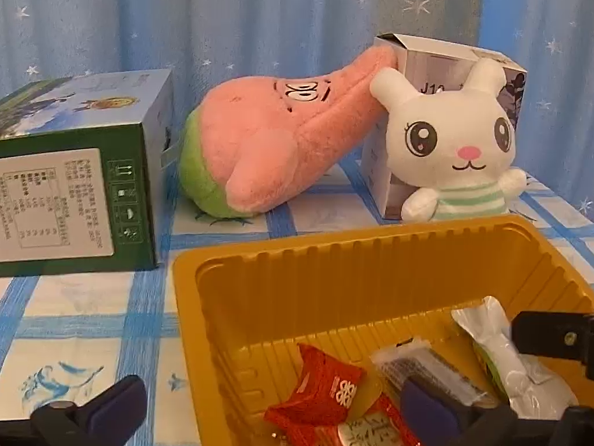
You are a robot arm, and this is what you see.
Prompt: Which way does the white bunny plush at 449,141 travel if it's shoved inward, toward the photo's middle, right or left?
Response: Left

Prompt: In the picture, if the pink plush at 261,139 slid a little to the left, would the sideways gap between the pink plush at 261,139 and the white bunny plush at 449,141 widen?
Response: Yes

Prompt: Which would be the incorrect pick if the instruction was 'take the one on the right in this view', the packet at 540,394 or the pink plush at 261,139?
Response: The pink plush

